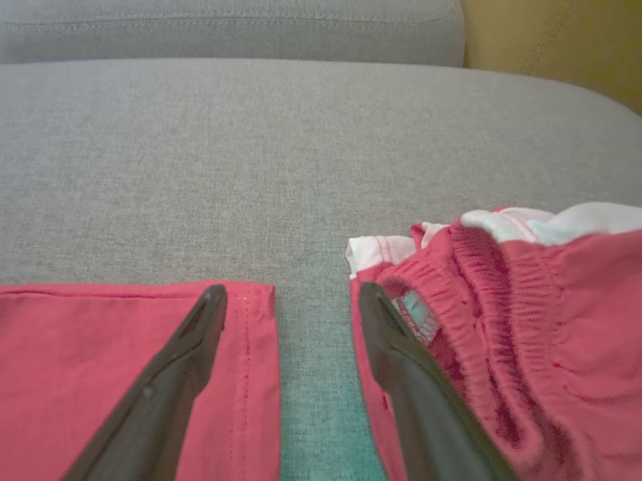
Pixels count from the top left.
how far behind the spot at pixel <154, 208>, depth-wise, is the spot at pixel <448, 102>? (in m) Digits only. 0.085
Quick one: the spot at pixel <499, 26> or the spot at pixel <23, 180>, which is farther out from the camera? spot at pixel <499, 26>
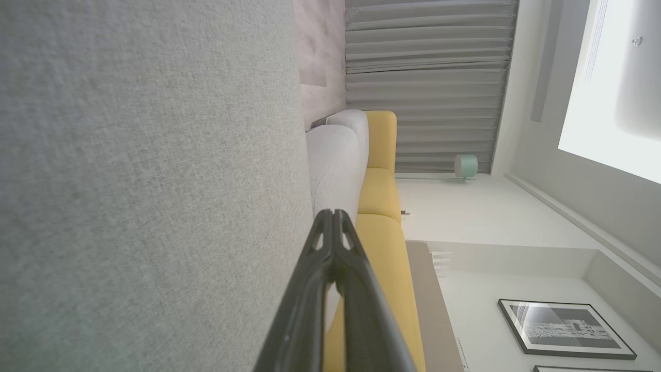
Quick one: the spot at pixel <187, 326> or the spot at pixel <454, 333>, which is farther out from the camera? spot at pixel <454, 333>
